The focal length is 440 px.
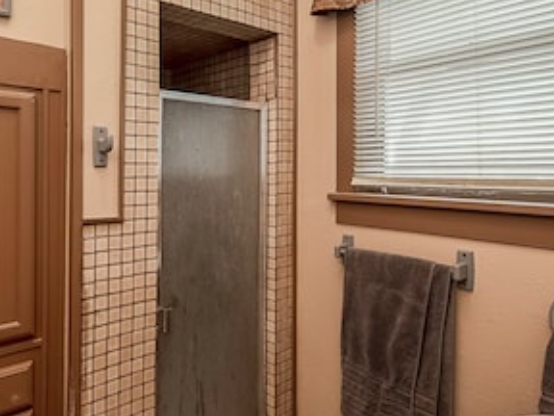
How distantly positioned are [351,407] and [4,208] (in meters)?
1.43

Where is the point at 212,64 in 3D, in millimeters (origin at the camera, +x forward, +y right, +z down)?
(2227, -357, -752)

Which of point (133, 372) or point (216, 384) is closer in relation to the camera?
point (133, 372)

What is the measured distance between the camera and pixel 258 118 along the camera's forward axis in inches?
75.5

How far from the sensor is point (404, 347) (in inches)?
65.9

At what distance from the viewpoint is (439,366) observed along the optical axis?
1.62 metres

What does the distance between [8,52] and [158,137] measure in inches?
21.4

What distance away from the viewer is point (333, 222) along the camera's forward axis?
1.90 metres

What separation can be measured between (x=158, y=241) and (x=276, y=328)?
72 centimetres

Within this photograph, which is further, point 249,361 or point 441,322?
point 249,361

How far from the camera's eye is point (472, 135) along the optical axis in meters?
1.57

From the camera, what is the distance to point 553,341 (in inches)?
55.2

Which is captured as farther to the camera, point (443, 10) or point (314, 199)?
point (314, 199)

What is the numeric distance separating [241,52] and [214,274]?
1.04 metres

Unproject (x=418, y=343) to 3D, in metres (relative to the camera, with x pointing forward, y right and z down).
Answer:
(1.64, 0.43, 0.44)

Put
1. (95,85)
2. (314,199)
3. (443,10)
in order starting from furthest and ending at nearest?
(314,199)
(443,10)
(95,85)

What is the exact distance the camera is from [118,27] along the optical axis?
1.30 meters

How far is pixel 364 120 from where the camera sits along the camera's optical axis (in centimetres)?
180

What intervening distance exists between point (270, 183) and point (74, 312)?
0.97m

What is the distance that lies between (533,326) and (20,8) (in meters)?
1.73

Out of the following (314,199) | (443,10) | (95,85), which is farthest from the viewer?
(314,199)

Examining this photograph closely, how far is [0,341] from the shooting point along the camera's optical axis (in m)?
1.11

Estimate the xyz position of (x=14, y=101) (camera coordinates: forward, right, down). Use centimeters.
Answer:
(107, -72, -29)
